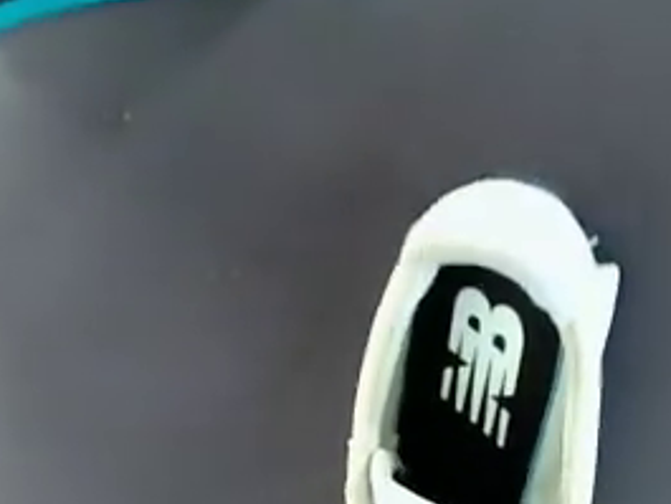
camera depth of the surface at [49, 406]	34.1 centimeters.
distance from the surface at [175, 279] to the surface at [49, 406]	15.8 centimeters.
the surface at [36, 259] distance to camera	35.0 centimeters.
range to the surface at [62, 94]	35.2 centimeters.
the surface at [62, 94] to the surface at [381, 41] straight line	24.7 centimeters.
